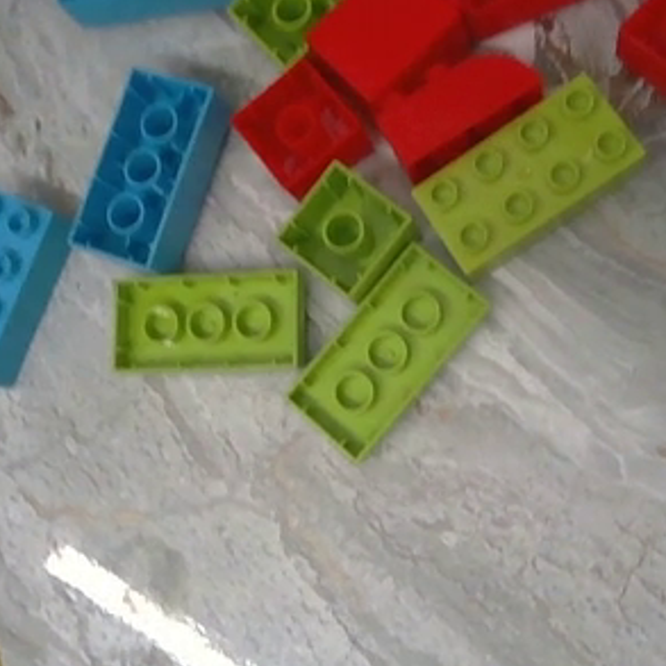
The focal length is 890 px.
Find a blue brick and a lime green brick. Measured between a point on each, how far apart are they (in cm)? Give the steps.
Blue brick: at (137, 219), depth ≈ 30.0 cm
Lime green brick: at (419, 312), depth ≈ 27.8 cm
Gap in the image plane ≈ 9.9 cm
Depth gap = 30.0 − 27.8 = 2.2 cm
Distance = √(gap in the image plane² + depth gap²) = √(9.9² + 2.2²) = 10.1 cm
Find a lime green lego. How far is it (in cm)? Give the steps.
Position in the image: (526, 176)
Edge pixels: (441, 235), (617, 114)
Apparent size = √((617 − 441)² + (235 − 114)²) = 214 px
Physical size ≈ 6.3 cm
Depth = focal length × physical size / apparent size = 890 × 6.3 / 214 = 26.2 cm
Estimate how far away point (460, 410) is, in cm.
27.9
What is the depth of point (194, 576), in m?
0.291
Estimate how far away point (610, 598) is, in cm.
26.2
